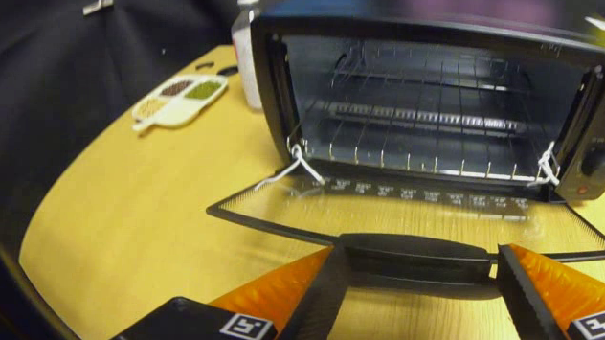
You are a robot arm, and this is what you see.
The spot at (254, 240) appears at a camera distance of 302 mm.
The direct distance between the spot at (540, 246) and the spot at (404, 38) works out to 242 mm.
The photo places the spot at (235, 316) at a depth of 89 mm.
The estimated depth of the spot at (486, 142) from the camera is 294 mm.
In camera coordinates, the spot at (329, 130) has a depth of 357 mm.
Straight-line distance, the spot at (329, 130) to the spot at (235, 316): 293 mm.
Between the spot at (540, 246) and the spot at (217, 10), the one more in the foreground is the spot at (540, 246).
Seen from the camera, the spot at (404, 38) lies at a depth of 177 mm.
